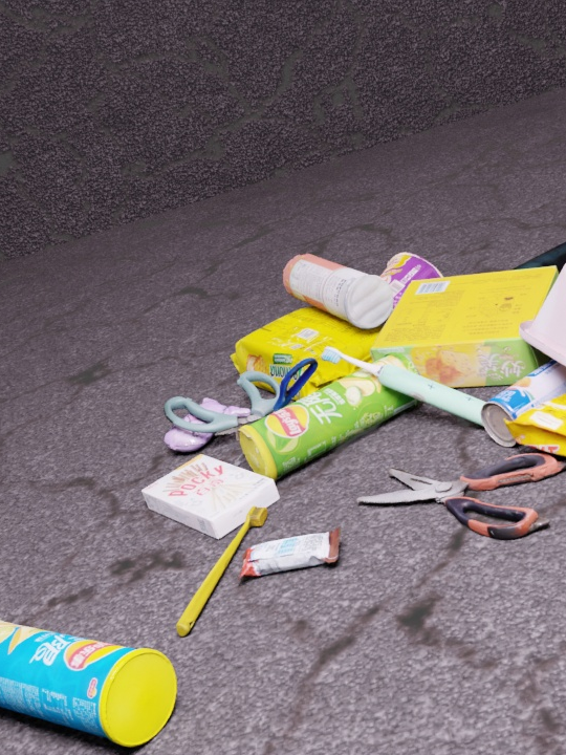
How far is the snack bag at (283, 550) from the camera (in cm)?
89.8
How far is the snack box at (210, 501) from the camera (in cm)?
106.1
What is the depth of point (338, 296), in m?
1.290
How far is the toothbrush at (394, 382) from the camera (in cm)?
107.2
